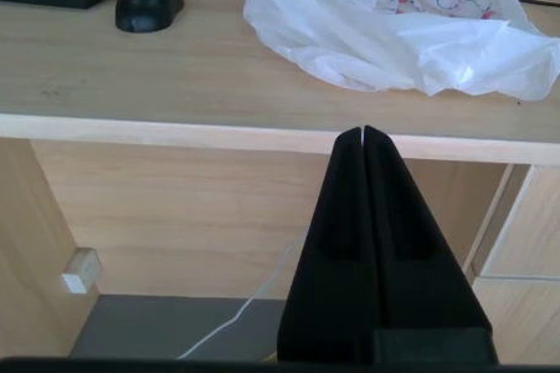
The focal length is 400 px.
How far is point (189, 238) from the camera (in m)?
1.005
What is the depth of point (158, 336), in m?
1.067
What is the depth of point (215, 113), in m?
0.271
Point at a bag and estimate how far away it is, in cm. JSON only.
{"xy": [363, 31], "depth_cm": 27.4}
